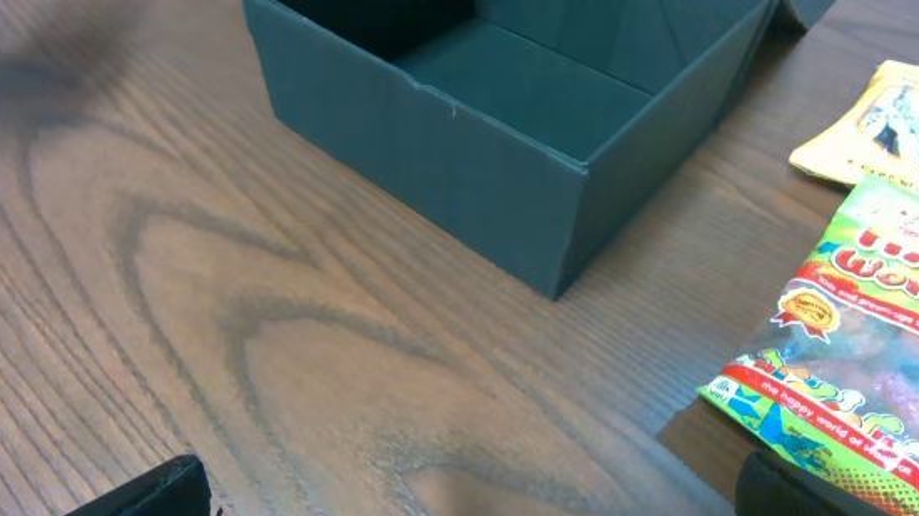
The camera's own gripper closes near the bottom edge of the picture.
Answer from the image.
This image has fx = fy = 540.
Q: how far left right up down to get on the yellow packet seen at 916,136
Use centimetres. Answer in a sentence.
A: Relative to where the gripper currently aims, the yellow packet seen at 916,136 lies 24.7 centimetres to the right and 3.0 centimetres up.
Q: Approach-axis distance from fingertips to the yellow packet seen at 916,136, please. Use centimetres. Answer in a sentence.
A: In the gripper's forward direction, the gap from the tips to the yellow packet seen at 916,136 measures 23.6 centimetres.
